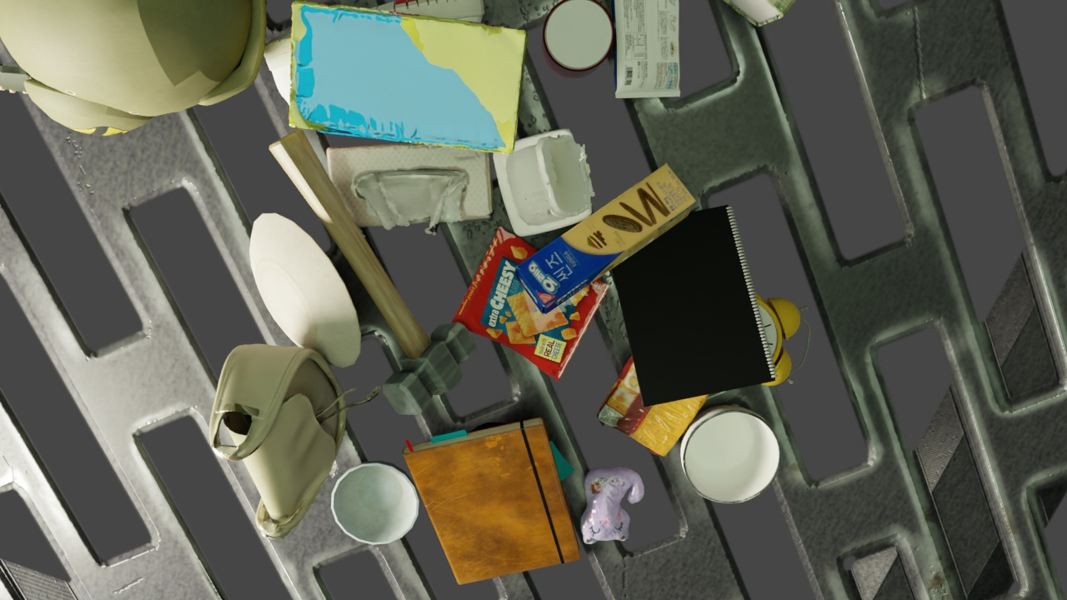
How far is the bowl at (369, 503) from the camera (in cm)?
94.2
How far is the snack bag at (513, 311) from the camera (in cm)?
89.2
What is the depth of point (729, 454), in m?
0.882
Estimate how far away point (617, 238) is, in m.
0.816
